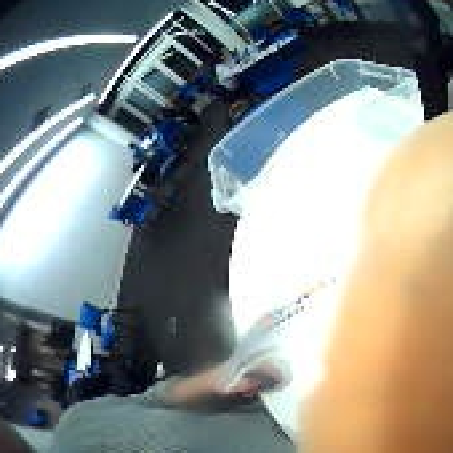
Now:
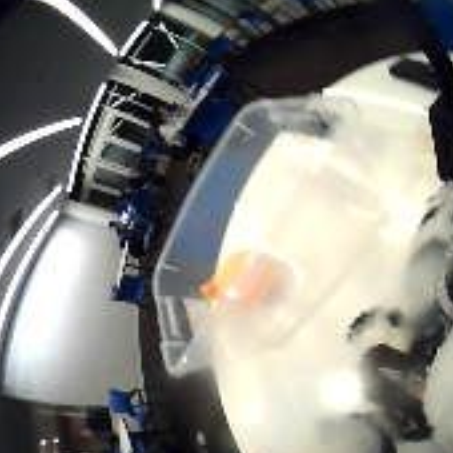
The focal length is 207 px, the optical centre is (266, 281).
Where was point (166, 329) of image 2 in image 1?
[218, 185]
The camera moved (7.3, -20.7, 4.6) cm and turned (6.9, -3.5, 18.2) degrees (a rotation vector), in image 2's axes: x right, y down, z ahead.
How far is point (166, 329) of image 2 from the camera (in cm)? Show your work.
Same point in image 1: (218, 185)
Lens distortion: too large to triangulate
Estimated depth ≈ 37.4 cm
